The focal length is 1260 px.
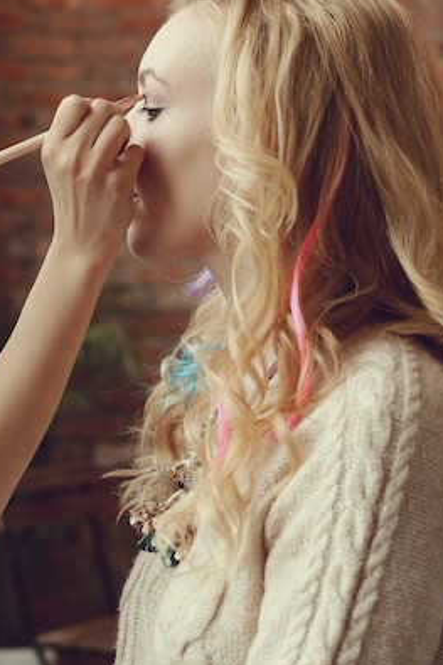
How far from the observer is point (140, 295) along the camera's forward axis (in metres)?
3.44

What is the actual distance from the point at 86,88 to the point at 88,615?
1434 mm

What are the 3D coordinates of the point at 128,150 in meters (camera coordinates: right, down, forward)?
(-0.08, -0.16, 1.09)

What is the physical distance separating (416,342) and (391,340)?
36 millimetres

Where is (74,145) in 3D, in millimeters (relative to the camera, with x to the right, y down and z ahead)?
(-125, -159, 1065)

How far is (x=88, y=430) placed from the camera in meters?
3.46

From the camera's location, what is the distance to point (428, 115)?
3.57ft

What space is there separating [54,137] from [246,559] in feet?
1.28

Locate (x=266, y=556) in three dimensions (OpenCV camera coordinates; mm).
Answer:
(35, 174, 986)

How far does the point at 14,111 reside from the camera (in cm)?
340

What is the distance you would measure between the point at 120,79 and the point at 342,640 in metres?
2.69

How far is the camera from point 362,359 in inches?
38.8

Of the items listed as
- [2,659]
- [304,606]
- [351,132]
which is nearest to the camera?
[304,606]

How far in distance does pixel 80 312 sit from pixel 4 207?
246 cm

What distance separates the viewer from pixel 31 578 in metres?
3.43

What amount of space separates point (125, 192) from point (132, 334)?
237 cm

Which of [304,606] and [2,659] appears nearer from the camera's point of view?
[304,606]

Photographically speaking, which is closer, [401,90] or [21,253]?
[401,90]

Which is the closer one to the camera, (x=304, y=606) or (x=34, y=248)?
(x=304, y=606)

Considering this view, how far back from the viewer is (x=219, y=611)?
99 cm

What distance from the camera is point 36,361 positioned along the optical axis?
41.5 inches

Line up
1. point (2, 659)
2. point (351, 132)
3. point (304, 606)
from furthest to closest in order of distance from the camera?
point (2, 659) > point (351, 132) > point (304, 606)

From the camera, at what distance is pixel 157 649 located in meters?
1.02
